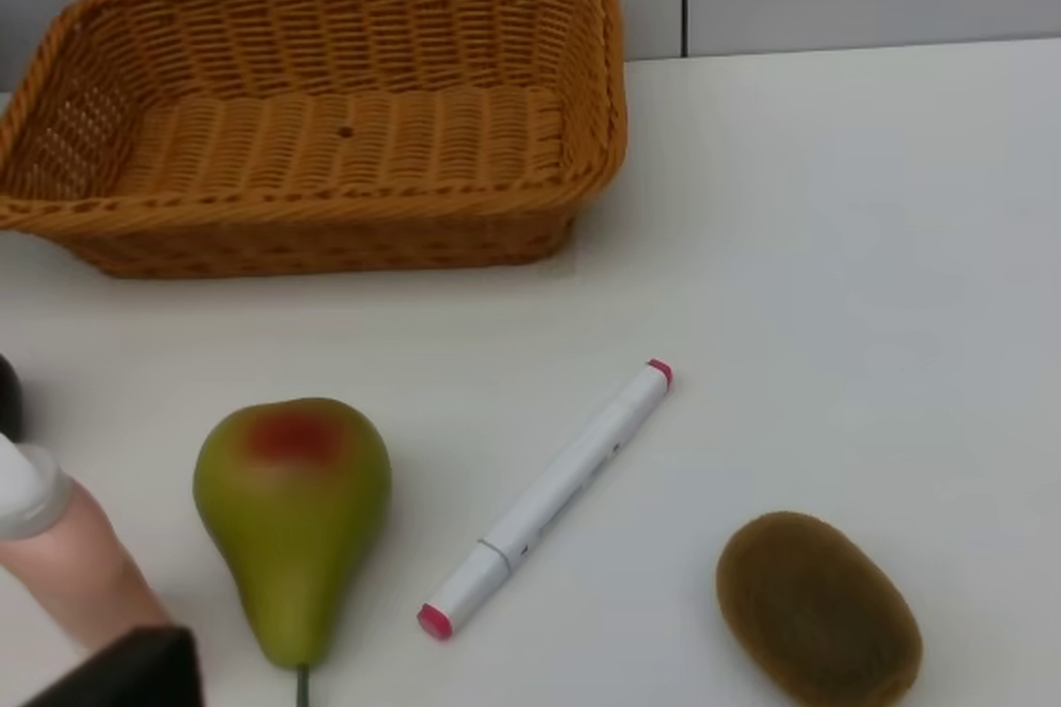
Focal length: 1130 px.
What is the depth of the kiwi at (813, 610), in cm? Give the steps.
Actual size ≈ 7.8 cm
Edge pixels: (736, 534), (900, 697)
Size in the image = sqrt((900 - 736)^2 + (697 - 534)^2) = 231 px
Distance from the camera = focal length * actual size / size in the image = 1130 * 7.8 / 231 = 38.2 cm
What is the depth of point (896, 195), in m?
0.574
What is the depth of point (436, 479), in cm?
47.0
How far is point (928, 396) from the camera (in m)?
0.485
